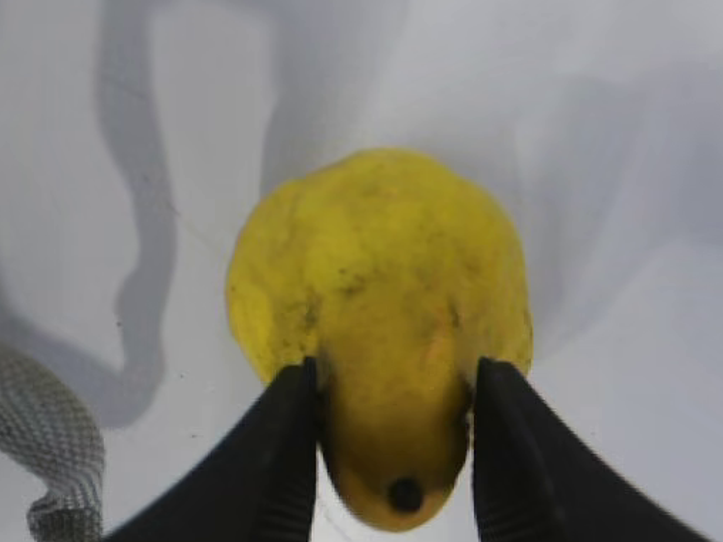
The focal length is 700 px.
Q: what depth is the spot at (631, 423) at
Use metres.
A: 0.197m
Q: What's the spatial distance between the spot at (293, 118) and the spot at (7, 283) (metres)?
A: 0.088m
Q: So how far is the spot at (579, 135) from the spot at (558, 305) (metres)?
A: 0.047m
